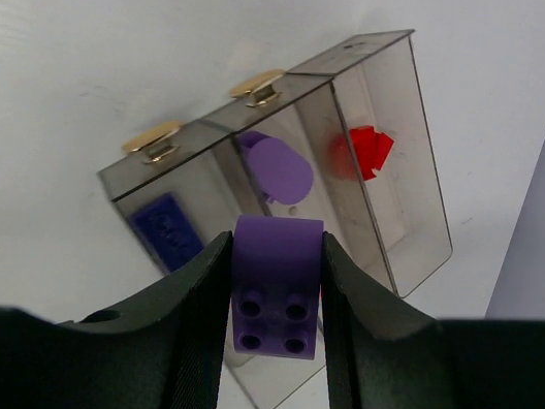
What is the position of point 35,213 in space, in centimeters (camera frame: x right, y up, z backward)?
(-14.8, -0.5, -25.8)

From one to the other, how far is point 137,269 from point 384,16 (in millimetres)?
287

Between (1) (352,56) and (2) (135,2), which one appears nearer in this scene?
(2) (135,2)

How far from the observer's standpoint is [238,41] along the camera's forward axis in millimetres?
284

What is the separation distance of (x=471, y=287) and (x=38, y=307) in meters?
0.493

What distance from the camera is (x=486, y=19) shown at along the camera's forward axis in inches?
15.52

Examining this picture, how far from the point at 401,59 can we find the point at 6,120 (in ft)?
0.890

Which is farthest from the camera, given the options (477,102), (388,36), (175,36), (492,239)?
(492,239)

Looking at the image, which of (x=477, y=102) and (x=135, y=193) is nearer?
(x=135, y=193)

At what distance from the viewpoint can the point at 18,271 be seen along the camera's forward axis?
0.263 meters

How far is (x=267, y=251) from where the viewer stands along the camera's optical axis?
0.120m

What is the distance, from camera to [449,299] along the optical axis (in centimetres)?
51.0

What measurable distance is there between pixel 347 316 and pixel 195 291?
0.035 metres

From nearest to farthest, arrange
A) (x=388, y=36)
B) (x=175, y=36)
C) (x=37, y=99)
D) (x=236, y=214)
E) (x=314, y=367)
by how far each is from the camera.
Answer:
(x=37, y=99) < (x=175, y=36) < (x=388, y=36) < (x=236, y=214) < (x=314, y=367)

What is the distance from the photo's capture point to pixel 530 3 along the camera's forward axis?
0.420 m

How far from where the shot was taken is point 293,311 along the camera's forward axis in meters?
0.123

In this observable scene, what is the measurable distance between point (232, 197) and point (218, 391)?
8.69 inches

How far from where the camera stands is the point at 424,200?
15.27 inches

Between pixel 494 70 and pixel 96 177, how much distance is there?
16.23 inches

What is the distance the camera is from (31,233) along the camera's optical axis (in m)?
0.260

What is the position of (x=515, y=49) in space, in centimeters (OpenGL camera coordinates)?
(27.3, 17.4, -43.0)

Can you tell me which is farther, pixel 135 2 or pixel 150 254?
pixel 150 254

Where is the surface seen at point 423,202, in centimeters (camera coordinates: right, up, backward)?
(15.0, 0.2, -39.2)
